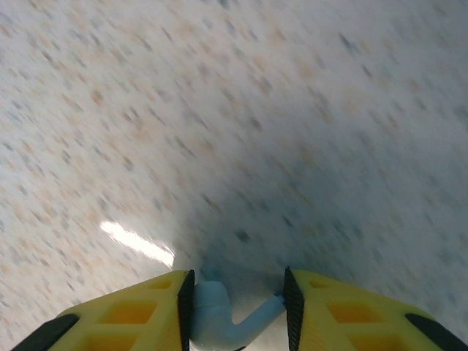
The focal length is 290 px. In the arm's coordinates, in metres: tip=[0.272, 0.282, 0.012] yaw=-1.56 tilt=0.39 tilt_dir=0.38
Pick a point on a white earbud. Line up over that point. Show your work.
White earbud: at (218, 320)
Going straight down, the gripper lands at: (240, 280)
Gap right in the image ≈ -0.004 m
Gap up in the image ≈ -0.006 m
Image right, in the arm's axes = (cos(yaw), sin(yaw)) = (cos(-1.56), sin(-1.56)) = (0.011, -1.000)
Image up, in the arm's axes = (-sin(yaw), cos(yaw)) = (1.000, 0.011)
Move = gap right * image right + gap up * image up = -0.004 * (0.011, -1.000) + (-0.006) * (1.000, 0.011) = (-0.006, 0.004) m
Target = tip + move = (0.272, 0.282) + (-0.006, 0.004) = (0.266, 0.286) m
Length of the move = sqrt((-0.006)^2 + 0.004^2) = 0.007 m
Lined up already (within 0.02 m)? 0.007 < 0.02, so yes
